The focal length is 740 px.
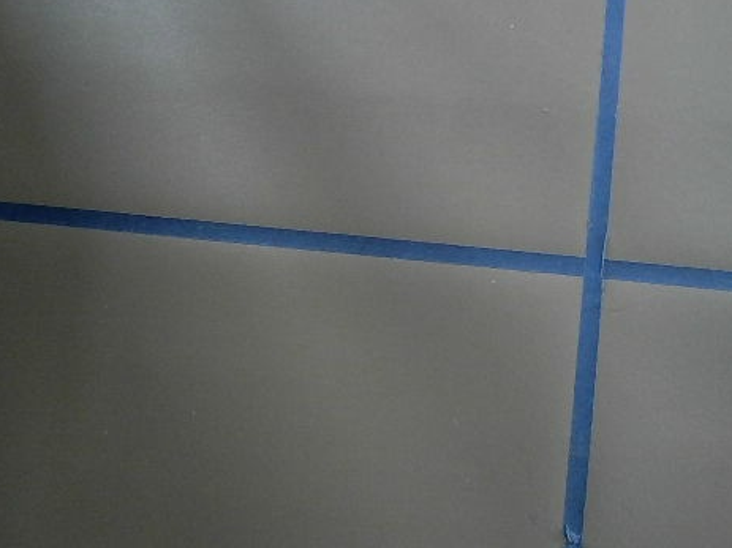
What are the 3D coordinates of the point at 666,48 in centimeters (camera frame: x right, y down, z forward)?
(15.4, -11.6, 36.9)

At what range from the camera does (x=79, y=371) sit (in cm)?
38.5

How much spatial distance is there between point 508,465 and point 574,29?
22.5cm

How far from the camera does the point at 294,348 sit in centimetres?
37.6

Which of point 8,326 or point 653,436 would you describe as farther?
point 8,326

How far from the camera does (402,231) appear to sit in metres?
0.375

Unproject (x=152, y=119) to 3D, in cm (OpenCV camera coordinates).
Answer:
(-11.2, -8.2, 39.2)

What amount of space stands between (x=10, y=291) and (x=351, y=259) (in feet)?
0.587

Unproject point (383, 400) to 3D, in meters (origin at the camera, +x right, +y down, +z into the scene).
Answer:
(0.009, 0.063, 0.370)

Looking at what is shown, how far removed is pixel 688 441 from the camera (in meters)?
0.355

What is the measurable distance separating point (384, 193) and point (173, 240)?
11.2cm

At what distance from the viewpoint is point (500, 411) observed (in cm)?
36.4

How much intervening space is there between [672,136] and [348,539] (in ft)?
0.852

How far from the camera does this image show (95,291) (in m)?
0.387

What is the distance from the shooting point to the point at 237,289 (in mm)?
381

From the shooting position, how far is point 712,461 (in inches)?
13.90

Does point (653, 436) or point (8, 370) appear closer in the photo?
point (653, 436)

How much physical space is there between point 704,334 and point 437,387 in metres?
0.135

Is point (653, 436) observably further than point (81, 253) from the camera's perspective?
No

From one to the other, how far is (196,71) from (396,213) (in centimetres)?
13.0

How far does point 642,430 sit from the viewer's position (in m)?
0.357
